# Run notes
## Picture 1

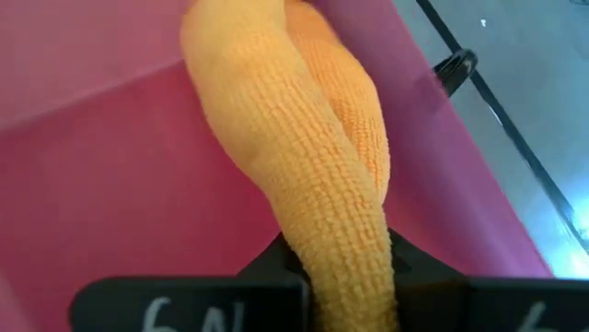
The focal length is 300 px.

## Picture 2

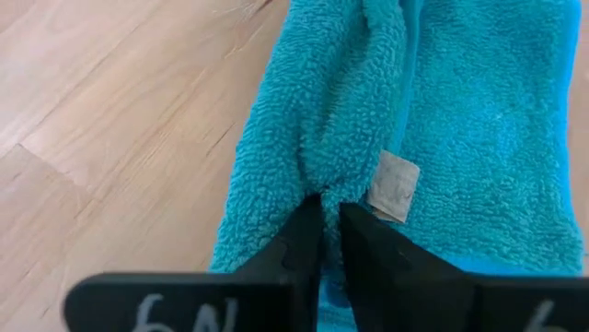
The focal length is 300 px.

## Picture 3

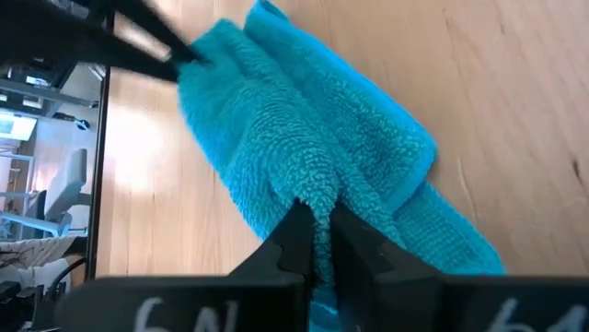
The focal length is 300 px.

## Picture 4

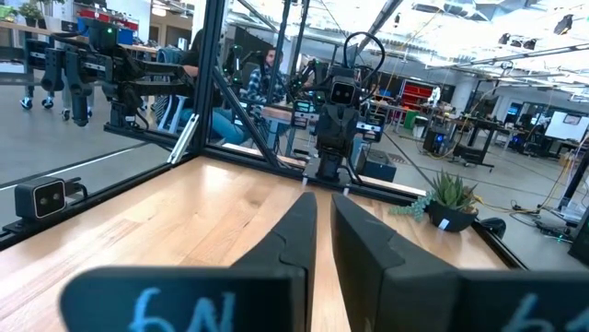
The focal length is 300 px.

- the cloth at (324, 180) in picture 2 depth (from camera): 4.1 in
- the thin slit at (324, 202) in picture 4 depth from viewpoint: 26.7 in
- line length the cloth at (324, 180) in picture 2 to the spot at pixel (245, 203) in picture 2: 1.1 in
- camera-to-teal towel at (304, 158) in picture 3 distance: 4.2 in
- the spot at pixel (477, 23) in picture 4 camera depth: 171.3 in
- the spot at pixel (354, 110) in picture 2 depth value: 4.4 in
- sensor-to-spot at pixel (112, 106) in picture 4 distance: 31.9 in
